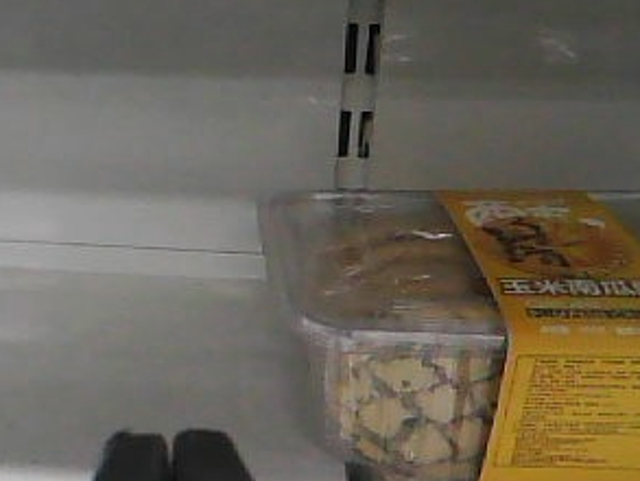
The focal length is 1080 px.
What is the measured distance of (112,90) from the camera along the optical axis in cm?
60.5

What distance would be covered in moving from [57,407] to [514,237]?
22.6cm

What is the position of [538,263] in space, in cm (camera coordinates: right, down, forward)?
(8.9, 1.0, 46.8)

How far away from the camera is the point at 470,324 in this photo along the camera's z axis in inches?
16.85

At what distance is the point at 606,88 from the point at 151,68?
244mm

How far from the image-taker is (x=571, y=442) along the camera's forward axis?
17.71 inches

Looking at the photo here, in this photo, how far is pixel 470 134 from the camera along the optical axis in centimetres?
61.6

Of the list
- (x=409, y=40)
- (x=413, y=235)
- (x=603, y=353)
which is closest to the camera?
(x=603, y=353)

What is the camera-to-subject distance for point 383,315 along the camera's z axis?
435 millimetres

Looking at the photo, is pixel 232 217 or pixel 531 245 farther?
pixel 232 217

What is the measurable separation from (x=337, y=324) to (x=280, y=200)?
0.417 ft

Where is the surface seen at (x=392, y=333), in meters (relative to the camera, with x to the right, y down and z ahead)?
(0.027, 0.036, 0.425)

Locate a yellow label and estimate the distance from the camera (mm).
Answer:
(562, 329), 424 mm

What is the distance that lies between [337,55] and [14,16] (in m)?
0.18

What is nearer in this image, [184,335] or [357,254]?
[357,254]

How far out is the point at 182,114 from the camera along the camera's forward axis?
24.06 inches

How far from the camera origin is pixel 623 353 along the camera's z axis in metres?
0.43

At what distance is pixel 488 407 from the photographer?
1.454ft
